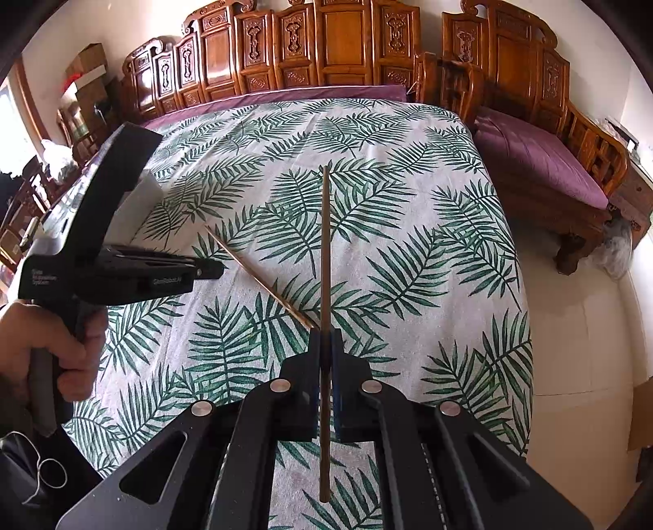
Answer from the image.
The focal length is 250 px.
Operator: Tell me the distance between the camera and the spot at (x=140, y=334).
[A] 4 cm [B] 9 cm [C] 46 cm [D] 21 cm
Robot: D
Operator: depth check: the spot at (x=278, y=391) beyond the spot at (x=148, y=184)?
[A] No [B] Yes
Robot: A
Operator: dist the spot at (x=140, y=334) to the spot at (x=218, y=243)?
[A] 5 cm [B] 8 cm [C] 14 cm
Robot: C
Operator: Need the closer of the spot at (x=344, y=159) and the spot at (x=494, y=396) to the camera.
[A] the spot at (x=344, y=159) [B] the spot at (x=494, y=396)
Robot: B
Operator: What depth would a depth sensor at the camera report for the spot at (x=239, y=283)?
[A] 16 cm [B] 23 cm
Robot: B
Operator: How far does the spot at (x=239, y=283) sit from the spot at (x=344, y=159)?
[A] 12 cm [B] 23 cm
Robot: B
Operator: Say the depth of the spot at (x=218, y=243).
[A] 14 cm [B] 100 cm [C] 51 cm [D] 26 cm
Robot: D
